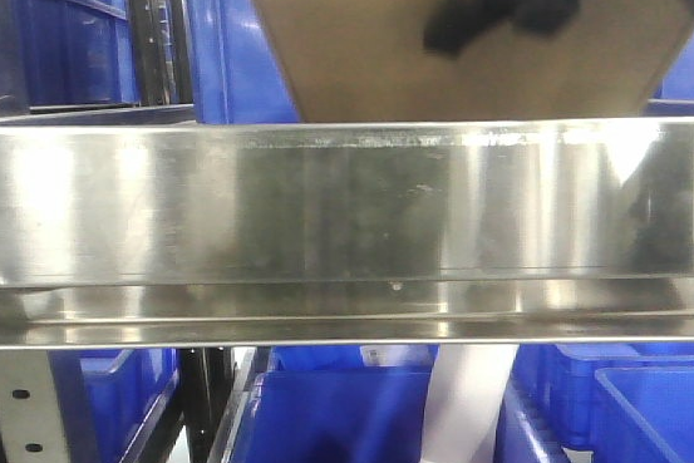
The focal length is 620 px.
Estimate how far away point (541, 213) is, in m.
0.267
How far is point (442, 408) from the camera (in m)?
0.863
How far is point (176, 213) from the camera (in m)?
0.265
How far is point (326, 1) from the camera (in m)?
0.324
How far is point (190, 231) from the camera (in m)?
0.268
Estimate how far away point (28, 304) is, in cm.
30.8
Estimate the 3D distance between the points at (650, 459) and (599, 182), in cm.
62.0
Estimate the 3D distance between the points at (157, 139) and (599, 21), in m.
0.231
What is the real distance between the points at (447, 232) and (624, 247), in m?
0.078
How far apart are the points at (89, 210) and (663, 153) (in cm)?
24.5
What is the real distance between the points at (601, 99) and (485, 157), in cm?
18.0
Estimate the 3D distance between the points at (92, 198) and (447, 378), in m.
0.674
